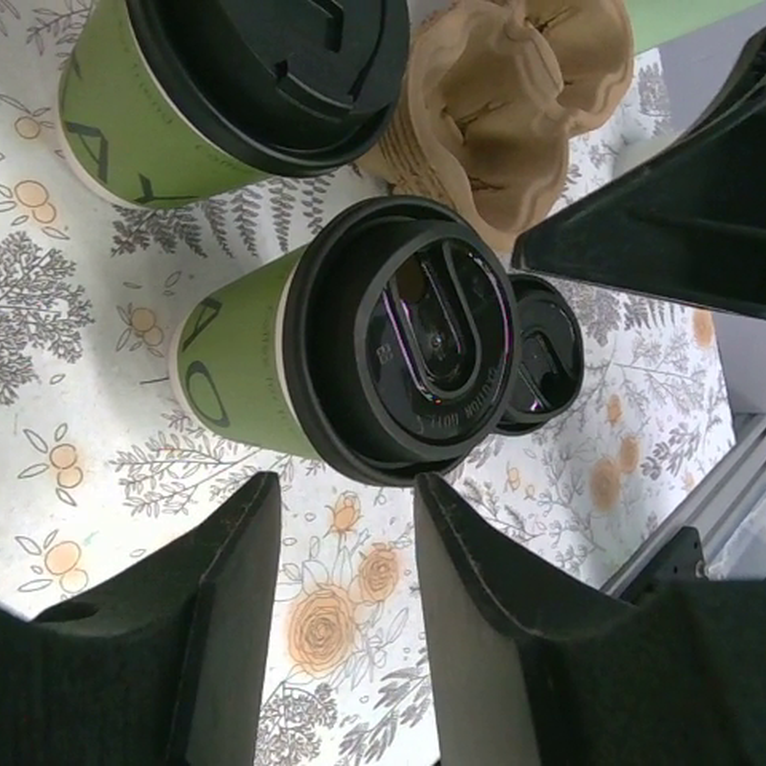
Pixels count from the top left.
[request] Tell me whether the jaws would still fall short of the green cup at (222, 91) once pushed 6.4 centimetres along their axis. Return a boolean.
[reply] True
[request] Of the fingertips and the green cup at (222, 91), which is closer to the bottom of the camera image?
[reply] The fingertips.
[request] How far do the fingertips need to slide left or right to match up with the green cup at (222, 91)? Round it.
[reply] 3 centimetres to the left.
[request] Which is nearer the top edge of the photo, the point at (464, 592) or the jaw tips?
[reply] The jaw tips.
